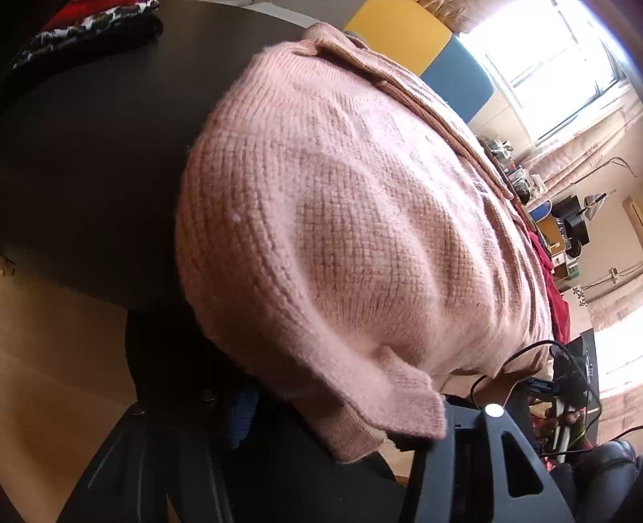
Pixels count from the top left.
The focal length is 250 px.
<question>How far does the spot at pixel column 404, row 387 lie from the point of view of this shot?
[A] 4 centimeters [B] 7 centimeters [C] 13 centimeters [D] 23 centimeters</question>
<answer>B</answer>
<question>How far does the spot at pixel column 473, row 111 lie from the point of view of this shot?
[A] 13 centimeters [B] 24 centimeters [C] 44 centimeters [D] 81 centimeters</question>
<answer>D</answer>
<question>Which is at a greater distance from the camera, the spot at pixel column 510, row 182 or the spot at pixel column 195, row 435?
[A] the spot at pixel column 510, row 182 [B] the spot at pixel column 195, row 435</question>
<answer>A</answer>
